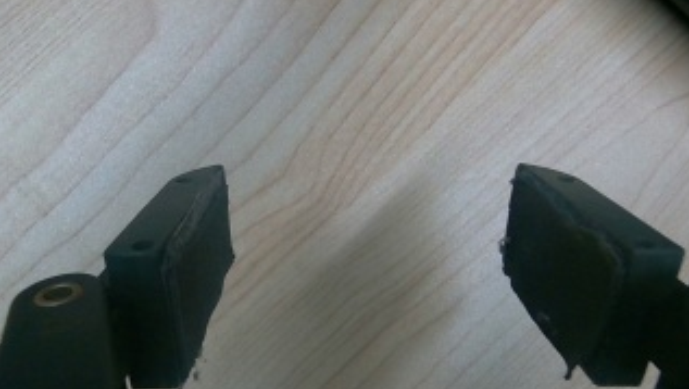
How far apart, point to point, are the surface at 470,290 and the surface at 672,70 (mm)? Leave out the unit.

89

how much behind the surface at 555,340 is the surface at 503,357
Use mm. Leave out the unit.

44

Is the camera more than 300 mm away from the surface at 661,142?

no

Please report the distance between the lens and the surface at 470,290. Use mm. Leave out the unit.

133

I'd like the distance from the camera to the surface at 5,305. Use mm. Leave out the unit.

126

